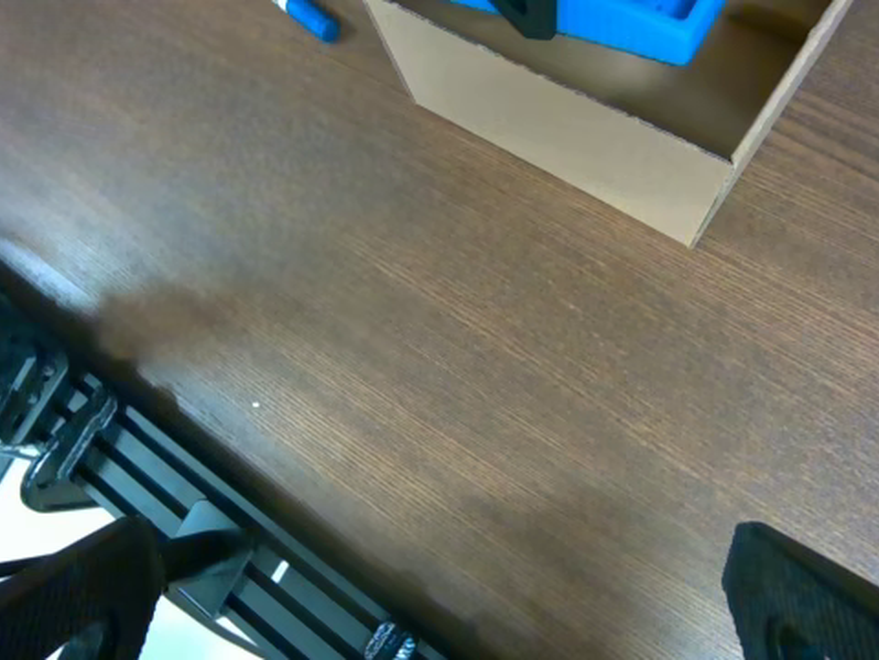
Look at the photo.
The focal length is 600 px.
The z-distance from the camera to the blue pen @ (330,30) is 393mm.
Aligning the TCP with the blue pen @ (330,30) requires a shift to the left.
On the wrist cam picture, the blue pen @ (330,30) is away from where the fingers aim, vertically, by 88mm up.
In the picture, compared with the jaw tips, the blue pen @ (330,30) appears higher.
